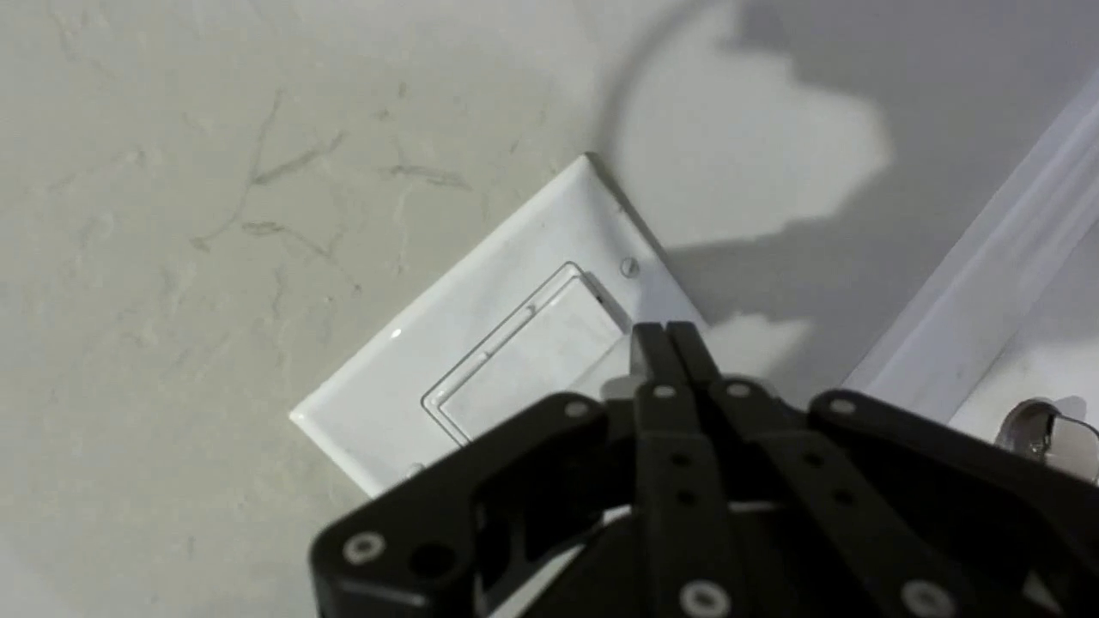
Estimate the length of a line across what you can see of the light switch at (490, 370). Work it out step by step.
Real span ~ 13.1 cm
Edge pixels: (357, 484), (648, 237)
Span in pixels = sqrt((648 - 357)**2 + (484 - 237)**2) = 382 px
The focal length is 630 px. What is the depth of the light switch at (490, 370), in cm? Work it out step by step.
Distance from the camera = focal length * real span / span in pixels = 630 * 13.1 / 382 = 21.6 cm
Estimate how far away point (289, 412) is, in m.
0.187
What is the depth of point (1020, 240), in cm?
31.5
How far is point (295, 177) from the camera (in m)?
0.179
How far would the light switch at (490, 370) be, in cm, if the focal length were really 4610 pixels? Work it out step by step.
Distance from the camera = focal length * real span / span in pixels = 4610 * 13.1 / 382 = 158.1 cm
